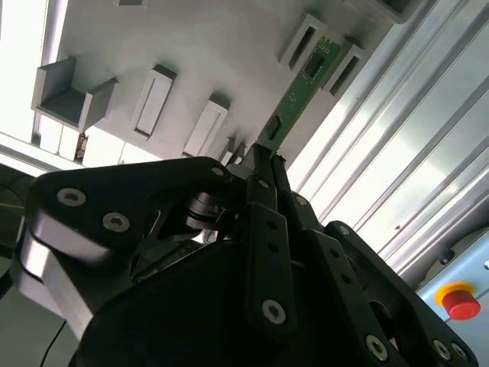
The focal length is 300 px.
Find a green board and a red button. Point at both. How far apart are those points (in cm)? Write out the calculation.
Green board: pixel (311, 76), depth ≈ 15.3 cm
Red button: pixel (461, 305), depth ≈ 28.0 cm
Gap in the image plane ≈ 24.0 cm
Depth gap = 28.0 − 15.3 = 12.7 cm
Straight-line distance = √(gap in the image plane² + depth gap²) = √(24.0² + 12.7²) = 27.2 cm
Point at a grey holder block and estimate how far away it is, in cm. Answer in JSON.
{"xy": [79, 110], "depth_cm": 23.2}
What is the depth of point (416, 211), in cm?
30.0
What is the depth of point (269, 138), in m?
0.161
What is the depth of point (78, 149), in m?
0.286
